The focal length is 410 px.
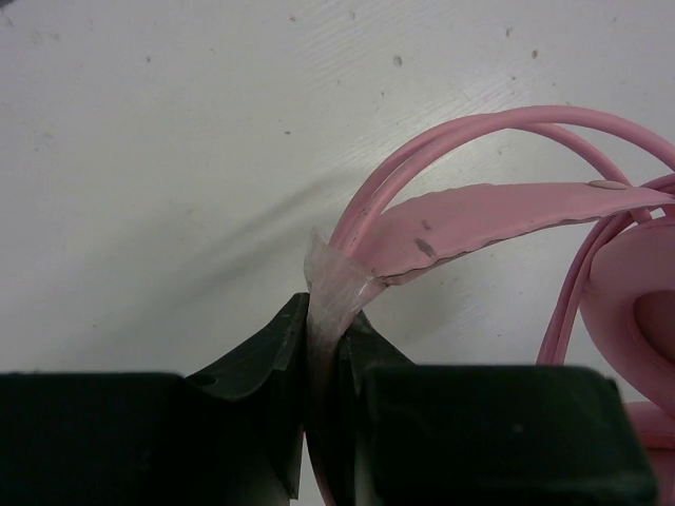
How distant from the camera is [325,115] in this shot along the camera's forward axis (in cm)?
30.5

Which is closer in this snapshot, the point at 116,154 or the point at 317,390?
the point at 317,390

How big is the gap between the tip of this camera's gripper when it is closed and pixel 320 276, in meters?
0.036

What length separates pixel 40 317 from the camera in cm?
30.2

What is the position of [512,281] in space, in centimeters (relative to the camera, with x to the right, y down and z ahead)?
(14.1, 1.9, 33.6)

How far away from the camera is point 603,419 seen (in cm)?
3.1

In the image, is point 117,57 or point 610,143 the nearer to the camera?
point 117,57

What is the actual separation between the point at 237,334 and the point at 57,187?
168 millimetres

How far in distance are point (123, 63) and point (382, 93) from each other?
0.609 feet

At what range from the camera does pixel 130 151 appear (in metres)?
0.294

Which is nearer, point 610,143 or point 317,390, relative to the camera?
point 317,390

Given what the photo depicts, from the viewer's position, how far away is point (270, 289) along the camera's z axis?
31.7cm

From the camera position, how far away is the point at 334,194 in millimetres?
313

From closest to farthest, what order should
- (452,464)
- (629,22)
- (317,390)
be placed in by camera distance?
(452,464) → (317,390) → (629,22)

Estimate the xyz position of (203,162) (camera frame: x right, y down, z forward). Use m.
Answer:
(-0.100, -0.070, 0.300)

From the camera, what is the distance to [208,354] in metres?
0.318

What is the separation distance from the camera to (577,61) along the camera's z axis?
12.57 inches

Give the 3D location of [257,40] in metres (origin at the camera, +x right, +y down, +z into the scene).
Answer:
(-0.059, -0.157, 0.294)

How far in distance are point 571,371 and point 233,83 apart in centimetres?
31.0

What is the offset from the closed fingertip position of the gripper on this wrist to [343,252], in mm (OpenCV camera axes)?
(7, -18, -34)

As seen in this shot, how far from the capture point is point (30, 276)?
0.298m

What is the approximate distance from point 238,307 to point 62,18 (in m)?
0.235

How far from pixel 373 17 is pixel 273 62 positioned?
8.1 centimetres

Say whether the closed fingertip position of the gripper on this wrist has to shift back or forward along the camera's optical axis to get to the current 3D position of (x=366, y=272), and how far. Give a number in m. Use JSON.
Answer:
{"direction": "back", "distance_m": 0.040}

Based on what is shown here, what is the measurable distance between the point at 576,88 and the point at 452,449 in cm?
37.3

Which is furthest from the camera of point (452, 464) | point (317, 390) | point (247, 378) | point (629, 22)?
point (629, 22)

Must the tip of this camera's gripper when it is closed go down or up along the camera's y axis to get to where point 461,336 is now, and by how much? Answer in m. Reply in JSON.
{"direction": "down", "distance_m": 0.048}
